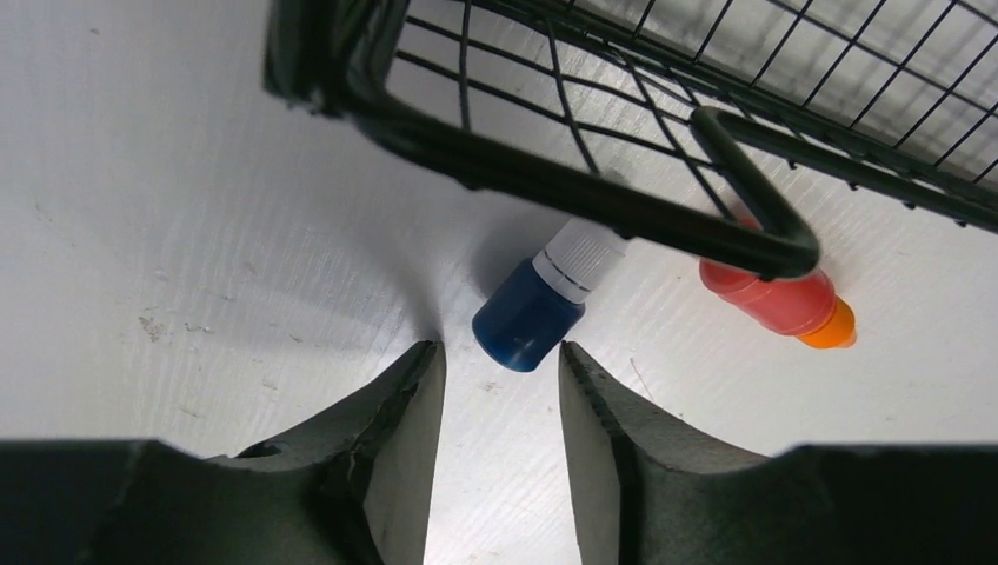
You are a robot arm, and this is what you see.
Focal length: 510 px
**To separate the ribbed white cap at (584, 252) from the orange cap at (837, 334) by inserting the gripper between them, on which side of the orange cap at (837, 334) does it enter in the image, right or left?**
left

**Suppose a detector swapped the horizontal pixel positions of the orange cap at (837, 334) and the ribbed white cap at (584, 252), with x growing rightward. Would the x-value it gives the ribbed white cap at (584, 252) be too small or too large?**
too large

